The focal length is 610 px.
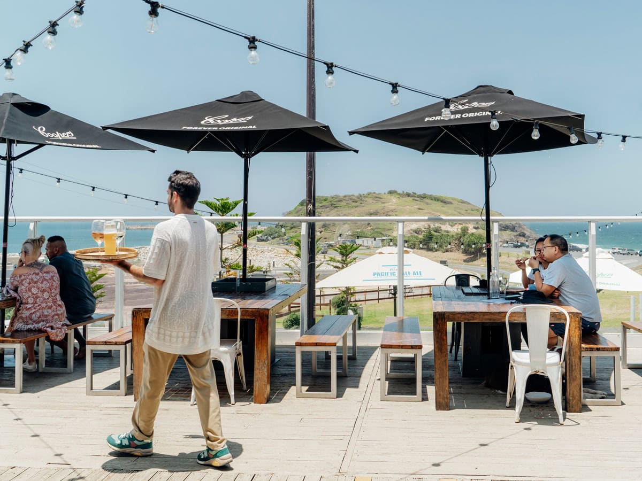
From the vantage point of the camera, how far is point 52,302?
207 inches

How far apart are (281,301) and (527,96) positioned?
77414 millimetres

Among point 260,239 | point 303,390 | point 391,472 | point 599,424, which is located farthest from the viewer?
point 260,239

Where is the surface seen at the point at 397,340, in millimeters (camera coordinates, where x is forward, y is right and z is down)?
(4441, 563, 736)

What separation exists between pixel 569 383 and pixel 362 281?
2.79 meters

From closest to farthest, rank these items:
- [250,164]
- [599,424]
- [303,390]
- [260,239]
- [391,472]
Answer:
[391,472], [599,424], [303,390], [250,164], [260,239]

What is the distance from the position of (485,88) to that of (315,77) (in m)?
4.45

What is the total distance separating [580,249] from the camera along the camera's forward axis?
5867mm

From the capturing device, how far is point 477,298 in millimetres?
4750

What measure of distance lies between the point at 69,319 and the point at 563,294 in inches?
170

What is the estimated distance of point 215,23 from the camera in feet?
12.5

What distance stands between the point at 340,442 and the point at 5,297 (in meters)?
3.26

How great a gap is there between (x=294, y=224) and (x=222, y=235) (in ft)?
8.38

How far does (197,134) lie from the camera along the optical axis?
226 inches

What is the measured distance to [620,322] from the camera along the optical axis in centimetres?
562

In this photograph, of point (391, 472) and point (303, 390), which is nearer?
point (391, 472)

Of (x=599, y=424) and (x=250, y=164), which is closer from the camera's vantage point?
(x=599, y=424)

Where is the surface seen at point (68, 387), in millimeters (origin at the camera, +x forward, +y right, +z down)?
(4848, -2020, 1176)

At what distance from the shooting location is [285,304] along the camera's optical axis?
4797 millimetres

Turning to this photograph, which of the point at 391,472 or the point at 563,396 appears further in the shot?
the point at 563,396

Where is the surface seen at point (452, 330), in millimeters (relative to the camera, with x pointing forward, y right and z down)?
(6082, 1325, 906)

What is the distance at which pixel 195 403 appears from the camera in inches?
172

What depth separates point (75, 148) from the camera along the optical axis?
558cm
